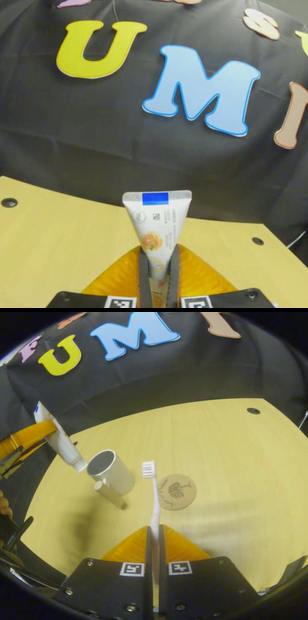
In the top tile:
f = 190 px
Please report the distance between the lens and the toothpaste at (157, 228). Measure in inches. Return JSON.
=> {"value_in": 3.9}
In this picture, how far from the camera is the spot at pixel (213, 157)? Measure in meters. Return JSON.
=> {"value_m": 0.574}
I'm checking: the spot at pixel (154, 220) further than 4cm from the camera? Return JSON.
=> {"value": true}
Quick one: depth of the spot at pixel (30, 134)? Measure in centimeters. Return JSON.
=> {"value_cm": 53.2}
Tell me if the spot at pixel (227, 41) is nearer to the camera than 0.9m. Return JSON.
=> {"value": true}
